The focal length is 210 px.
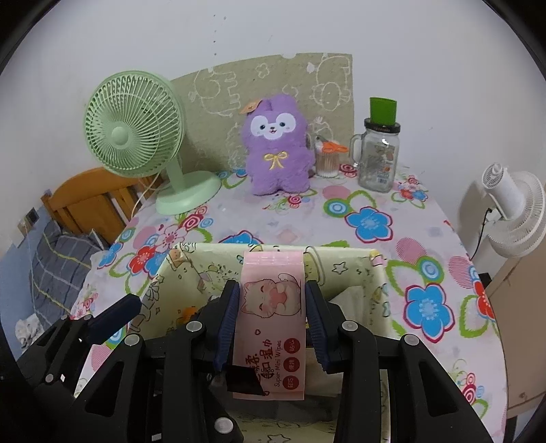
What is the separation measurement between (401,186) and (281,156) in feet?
0.905

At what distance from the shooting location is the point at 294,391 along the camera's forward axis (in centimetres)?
9.0

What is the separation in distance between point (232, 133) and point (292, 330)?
0.499 meters

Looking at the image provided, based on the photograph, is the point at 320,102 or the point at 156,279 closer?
the point at 156,279

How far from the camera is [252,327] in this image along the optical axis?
0.358 ft

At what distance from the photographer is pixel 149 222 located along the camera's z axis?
42.5 cm

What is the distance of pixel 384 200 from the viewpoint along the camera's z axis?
1.204ft

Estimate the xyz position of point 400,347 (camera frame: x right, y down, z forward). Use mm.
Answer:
(51, 45, 62)

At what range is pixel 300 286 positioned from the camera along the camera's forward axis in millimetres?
121

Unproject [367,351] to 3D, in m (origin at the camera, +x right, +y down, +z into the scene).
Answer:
(0.034, 0.042, 0.061)

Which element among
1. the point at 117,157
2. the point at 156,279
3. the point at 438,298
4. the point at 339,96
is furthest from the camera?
the point at 339,96

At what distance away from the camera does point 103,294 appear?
11.12 inches

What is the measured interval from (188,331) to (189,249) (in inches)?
5.33

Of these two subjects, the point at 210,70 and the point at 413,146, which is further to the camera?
the point at 413,146

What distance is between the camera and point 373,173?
0.364m

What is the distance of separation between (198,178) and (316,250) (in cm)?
42.1

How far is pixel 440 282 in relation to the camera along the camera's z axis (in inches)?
8.63

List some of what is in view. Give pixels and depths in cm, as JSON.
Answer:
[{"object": "pink wipes pack", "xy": [273, 307], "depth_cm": 11.5}, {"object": "box", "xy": [341, 254], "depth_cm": 16.8}]
